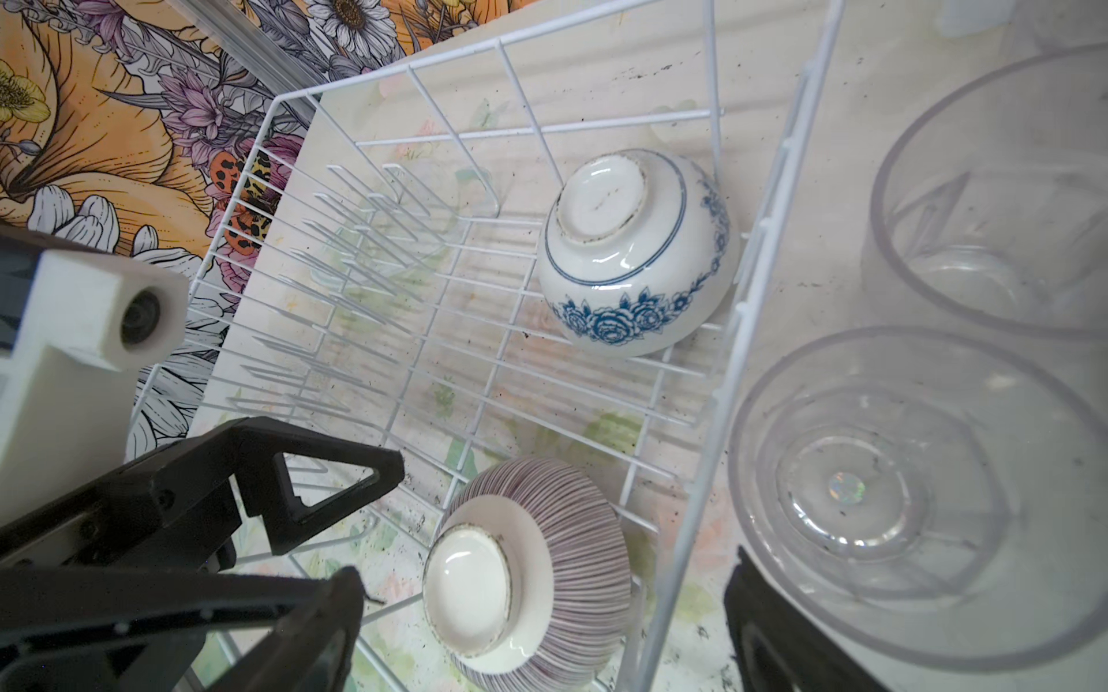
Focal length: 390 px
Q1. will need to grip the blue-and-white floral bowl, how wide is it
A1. 9.8 cm

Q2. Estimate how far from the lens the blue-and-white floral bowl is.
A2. 17.9 cm

